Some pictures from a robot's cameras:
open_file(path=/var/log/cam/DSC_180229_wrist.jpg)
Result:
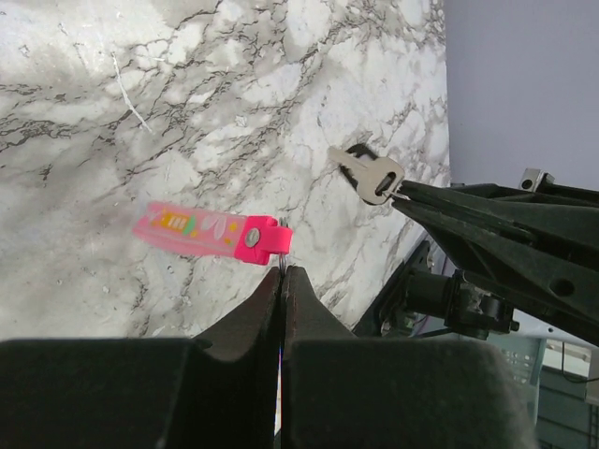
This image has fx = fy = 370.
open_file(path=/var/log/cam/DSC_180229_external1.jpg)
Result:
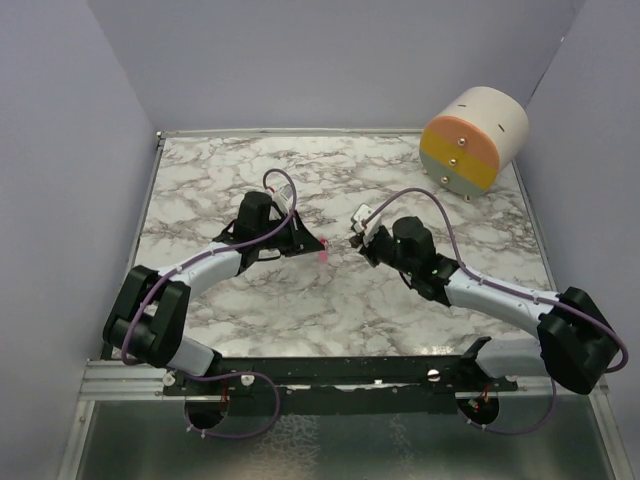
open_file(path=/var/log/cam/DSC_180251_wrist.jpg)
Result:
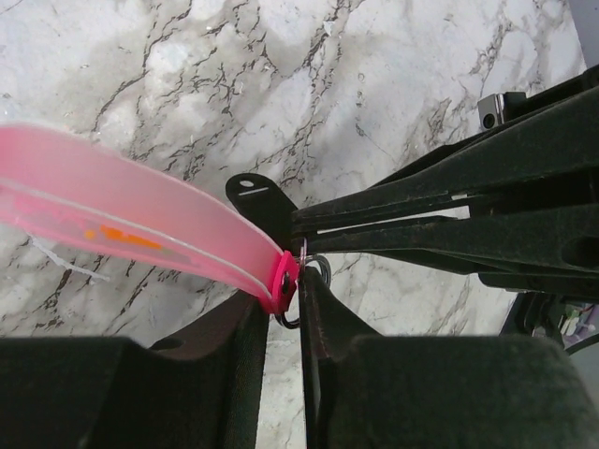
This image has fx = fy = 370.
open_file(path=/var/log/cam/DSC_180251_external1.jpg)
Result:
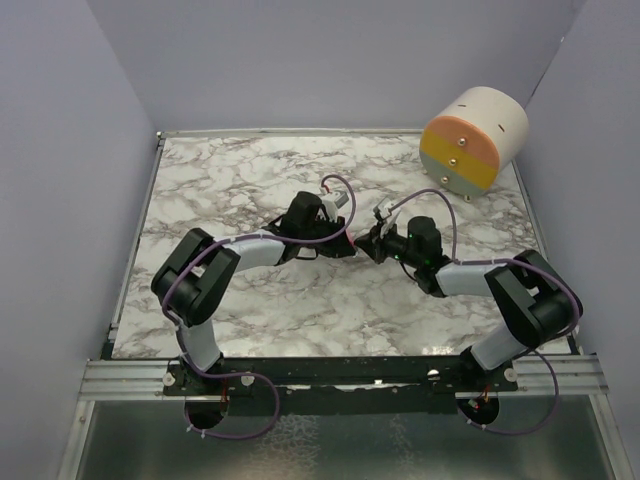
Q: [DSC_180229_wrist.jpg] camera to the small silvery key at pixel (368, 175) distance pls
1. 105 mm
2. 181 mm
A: 2
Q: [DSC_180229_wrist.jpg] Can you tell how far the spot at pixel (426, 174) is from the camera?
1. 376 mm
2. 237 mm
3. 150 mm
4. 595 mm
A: 4
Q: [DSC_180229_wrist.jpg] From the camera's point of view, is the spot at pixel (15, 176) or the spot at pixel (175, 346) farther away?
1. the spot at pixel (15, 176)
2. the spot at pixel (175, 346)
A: 1
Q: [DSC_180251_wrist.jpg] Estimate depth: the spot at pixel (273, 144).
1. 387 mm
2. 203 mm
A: 2
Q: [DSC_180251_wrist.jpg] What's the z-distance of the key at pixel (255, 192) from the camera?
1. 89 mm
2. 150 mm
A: 2
